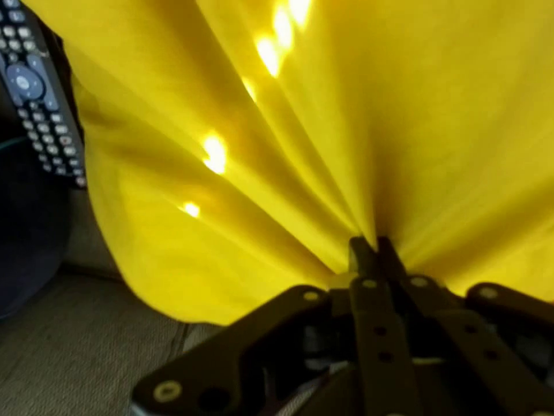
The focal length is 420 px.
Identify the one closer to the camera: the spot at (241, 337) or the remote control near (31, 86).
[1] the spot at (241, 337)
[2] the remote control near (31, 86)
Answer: 1
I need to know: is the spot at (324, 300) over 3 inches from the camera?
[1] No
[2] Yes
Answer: 2
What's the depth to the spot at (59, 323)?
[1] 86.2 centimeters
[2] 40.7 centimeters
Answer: 2
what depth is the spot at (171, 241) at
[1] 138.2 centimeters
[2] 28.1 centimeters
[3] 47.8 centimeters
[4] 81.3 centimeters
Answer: 2
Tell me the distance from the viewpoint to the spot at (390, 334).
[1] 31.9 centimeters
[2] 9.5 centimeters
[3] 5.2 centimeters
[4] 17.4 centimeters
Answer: 2
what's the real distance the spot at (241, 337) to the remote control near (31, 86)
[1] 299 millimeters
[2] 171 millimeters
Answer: 1
